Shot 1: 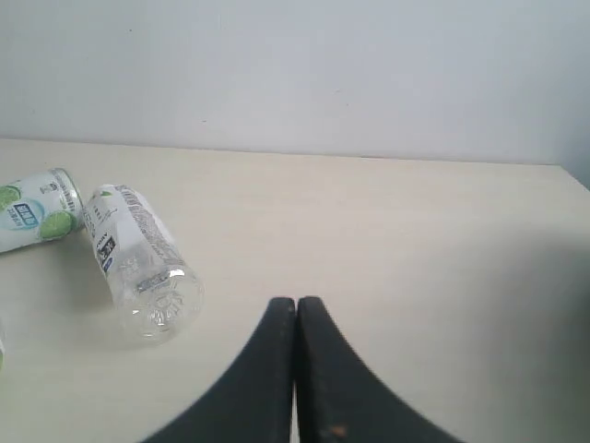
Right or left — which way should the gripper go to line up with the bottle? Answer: Left.
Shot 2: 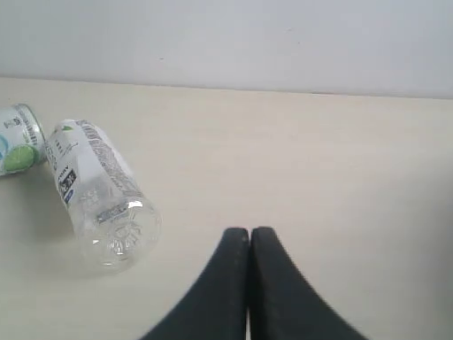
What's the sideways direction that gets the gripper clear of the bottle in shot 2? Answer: Right.
